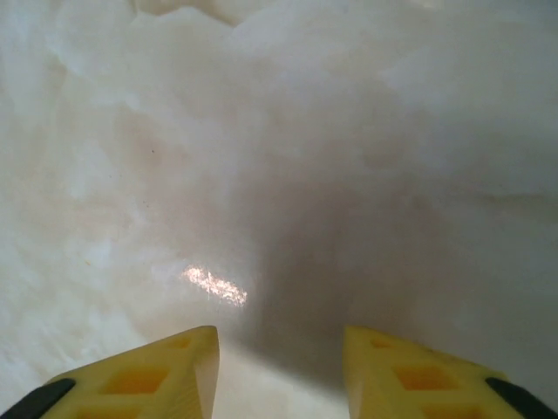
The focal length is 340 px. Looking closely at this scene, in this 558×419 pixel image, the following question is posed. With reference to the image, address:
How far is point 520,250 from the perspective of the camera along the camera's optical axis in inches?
3.20

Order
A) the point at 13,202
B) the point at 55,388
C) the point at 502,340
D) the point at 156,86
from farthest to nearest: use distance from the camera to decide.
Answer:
the point at 13,202
the point at 156,86
the point at 502,340
the point at 55,388

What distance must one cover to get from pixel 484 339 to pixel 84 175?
134 mm

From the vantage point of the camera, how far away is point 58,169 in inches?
4.87

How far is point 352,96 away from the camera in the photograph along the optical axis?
0.292ft

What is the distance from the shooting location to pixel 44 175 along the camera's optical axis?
0.415 feet

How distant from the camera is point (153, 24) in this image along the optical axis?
105 mm

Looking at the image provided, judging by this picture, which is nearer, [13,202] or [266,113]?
[266,113]

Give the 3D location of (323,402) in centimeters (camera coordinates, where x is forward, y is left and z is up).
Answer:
(10.2, -1.3, -5.7)

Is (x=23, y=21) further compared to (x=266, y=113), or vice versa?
(x=23, y=21)

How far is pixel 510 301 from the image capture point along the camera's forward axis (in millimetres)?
83

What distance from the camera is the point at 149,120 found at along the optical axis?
10.9cm

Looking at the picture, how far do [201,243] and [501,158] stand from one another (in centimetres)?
8.5

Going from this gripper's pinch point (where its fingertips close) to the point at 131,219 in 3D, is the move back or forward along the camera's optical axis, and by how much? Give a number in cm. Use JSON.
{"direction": "forward", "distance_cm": 2.3}

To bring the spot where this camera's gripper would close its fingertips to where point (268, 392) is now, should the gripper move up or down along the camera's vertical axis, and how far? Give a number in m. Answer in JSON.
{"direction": "down", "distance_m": 0.021}

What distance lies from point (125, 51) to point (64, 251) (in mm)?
76

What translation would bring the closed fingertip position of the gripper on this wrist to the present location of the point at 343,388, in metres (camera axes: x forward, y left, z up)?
(0.006, -0.018, -0.016)

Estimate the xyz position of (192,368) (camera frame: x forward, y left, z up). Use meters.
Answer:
(0.070, 0.018, -0.032)

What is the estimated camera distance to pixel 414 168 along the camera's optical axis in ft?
0.284

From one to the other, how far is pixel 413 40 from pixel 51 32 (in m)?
0.119

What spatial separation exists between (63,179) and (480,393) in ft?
0.453

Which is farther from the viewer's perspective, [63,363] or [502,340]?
[63,363]

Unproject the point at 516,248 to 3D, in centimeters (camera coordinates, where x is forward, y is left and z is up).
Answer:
(8.1, -5.7, -0.8)

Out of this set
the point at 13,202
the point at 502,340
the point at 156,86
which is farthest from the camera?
the point at 13,202

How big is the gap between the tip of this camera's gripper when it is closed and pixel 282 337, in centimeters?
1.1

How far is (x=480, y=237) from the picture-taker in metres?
0.084

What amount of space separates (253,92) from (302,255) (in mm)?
48
